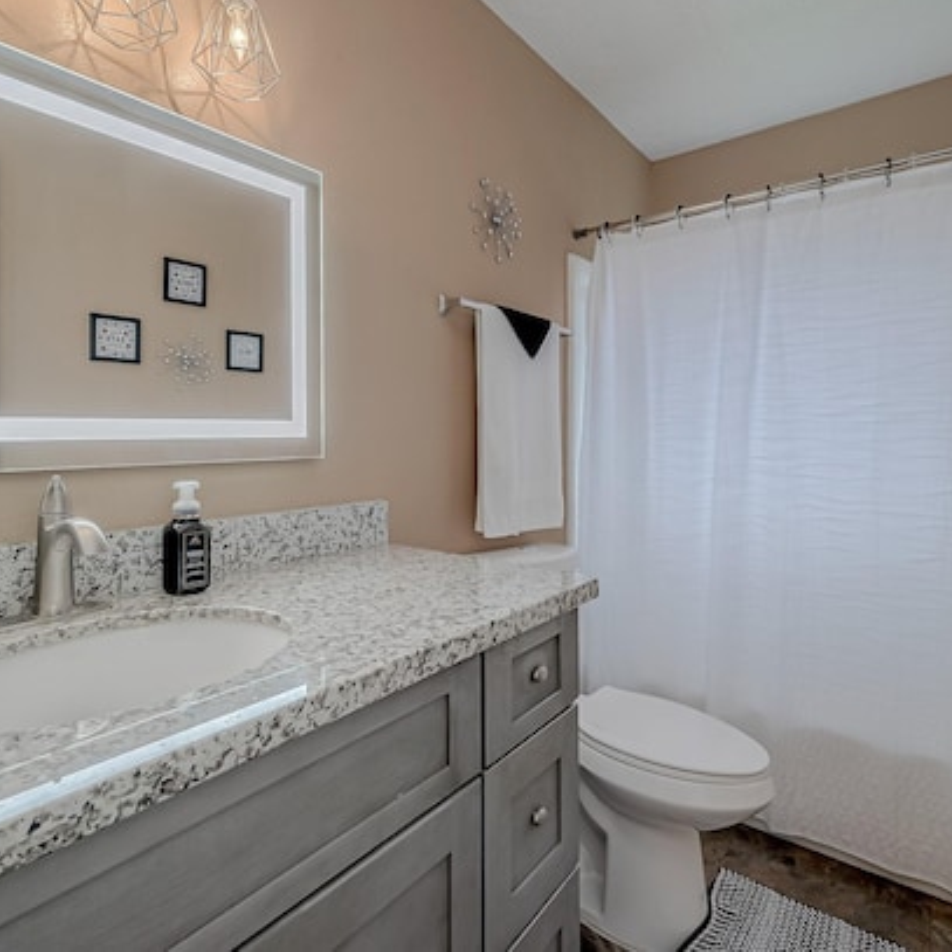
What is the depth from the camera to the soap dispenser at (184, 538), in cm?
103.3
